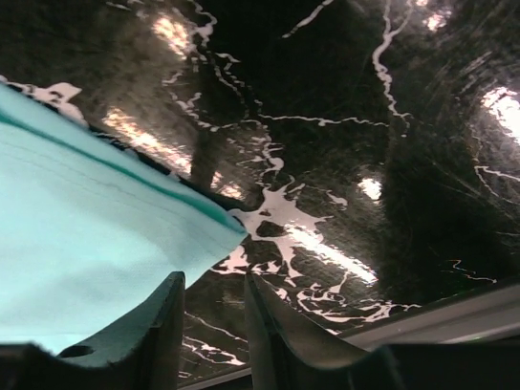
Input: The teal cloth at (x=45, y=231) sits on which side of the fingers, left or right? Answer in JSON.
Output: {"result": "left"}
